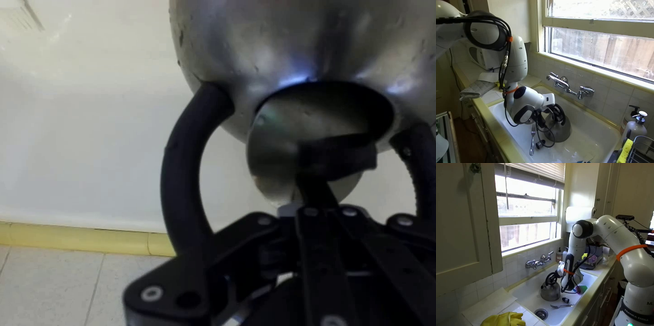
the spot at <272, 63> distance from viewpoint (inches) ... 5
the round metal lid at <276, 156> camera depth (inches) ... 6
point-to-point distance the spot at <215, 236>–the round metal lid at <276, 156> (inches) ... 2
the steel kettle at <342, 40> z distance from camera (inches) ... 5
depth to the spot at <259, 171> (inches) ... 6
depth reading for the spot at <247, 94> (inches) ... 6
